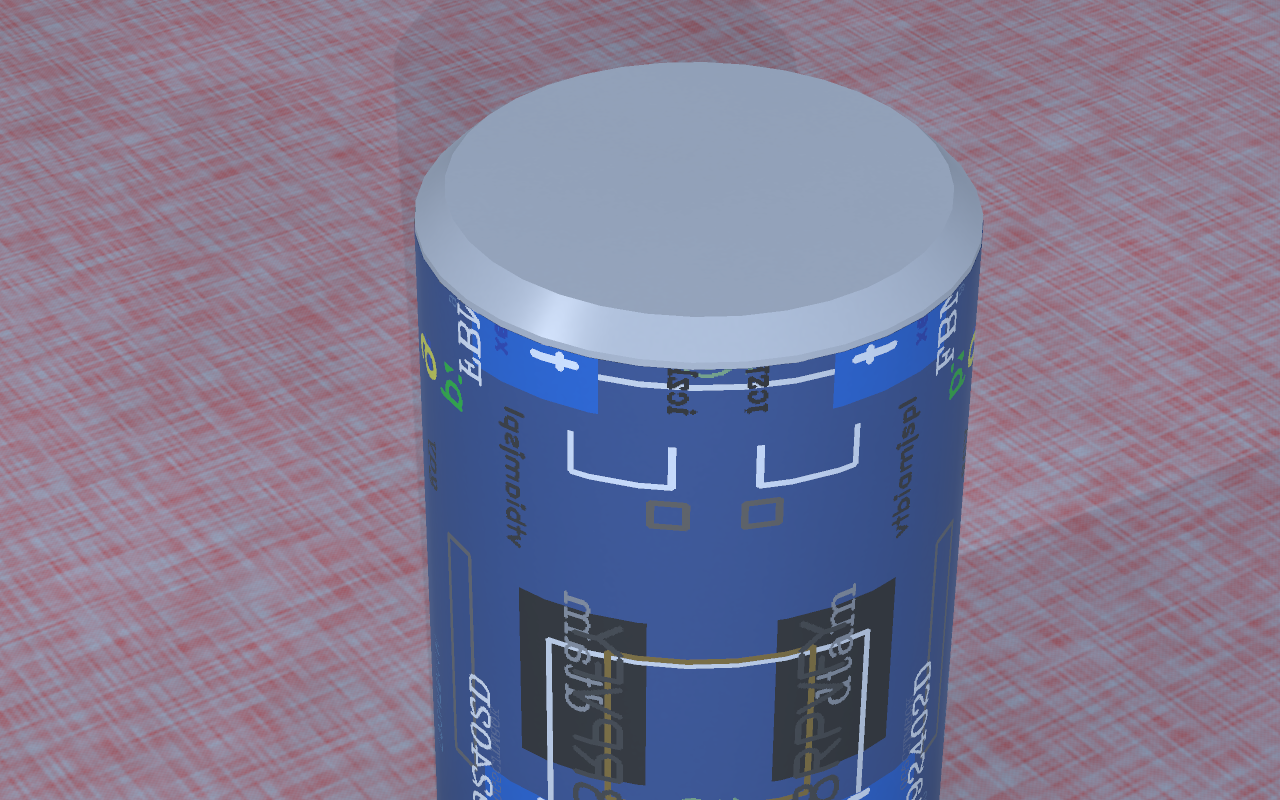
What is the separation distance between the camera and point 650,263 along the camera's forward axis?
39.1cm

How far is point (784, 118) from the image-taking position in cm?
42.2

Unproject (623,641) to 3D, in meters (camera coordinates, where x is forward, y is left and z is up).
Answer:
(0.405, 0.002, -0.031)

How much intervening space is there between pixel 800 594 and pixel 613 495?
2.9cm

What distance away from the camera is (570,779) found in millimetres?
421

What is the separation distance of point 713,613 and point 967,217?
0.060 meters

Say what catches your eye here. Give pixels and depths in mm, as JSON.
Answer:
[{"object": "can", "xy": [694, 439], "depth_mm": 386}]

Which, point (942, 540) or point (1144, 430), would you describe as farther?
point (1144, 430)

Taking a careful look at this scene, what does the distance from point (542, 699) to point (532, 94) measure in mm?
82

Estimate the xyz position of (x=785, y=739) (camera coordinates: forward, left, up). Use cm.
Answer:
(41.5, -1.9, -4.5)

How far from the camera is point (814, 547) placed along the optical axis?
0.399 metres

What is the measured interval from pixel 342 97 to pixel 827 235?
27.7 centimetres

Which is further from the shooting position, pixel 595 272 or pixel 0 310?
pixel 0 310

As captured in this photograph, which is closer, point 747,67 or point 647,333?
point 647,333

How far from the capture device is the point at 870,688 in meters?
0.418

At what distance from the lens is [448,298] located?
0.396 metres

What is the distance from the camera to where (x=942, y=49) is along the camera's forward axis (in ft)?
2.219

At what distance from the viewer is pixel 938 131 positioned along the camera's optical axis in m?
0.646
